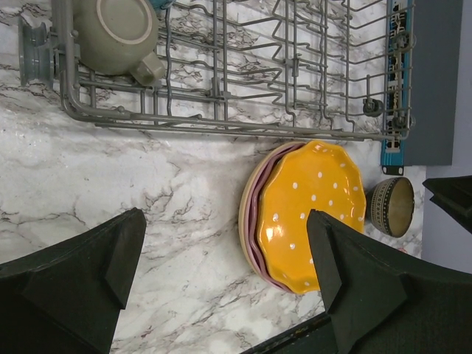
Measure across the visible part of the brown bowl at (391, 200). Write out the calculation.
Physical span: about 10.0 cm
Opposite edges: (389, 234), (391, 178)
Span in pixels = sqrt((391 - 389)^2 + (234 - 178)^2) = 56 px
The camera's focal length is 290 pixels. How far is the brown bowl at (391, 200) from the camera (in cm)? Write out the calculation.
Distance = focal length * physical span / span in pixels = 290 * 10.0 / 56 = 51.8 cm
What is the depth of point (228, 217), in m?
0.361
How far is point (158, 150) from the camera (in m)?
0.299
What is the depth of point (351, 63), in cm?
50.0
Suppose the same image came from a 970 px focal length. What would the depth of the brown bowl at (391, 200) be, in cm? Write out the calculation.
Distance = focal length * physical span / span in pixels = 970 * 10.0 / 56 = 173.2 cm
